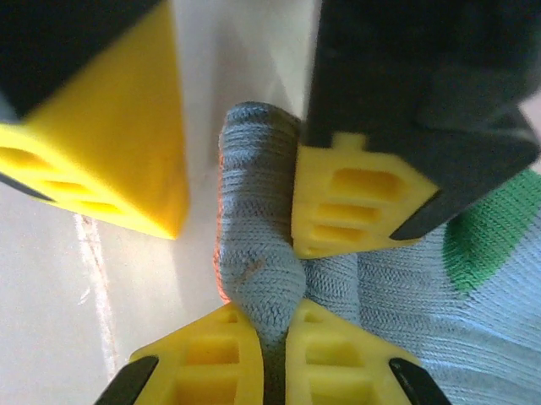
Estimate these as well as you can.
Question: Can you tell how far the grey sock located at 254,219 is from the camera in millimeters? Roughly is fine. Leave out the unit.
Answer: 81

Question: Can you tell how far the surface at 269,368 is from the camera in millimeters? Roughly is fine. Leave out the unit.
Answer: 71

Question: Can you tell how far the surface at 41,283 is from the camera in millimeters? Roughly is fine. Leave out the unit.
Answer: 106

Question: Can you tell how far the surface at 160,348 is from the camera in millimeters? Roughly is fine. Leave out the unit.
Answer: 67

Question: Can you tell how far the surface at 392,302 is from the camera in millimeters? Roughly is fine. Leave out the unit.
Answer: 110

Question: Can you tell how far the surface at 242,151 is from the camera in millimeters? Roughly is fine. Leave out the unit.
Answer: 84

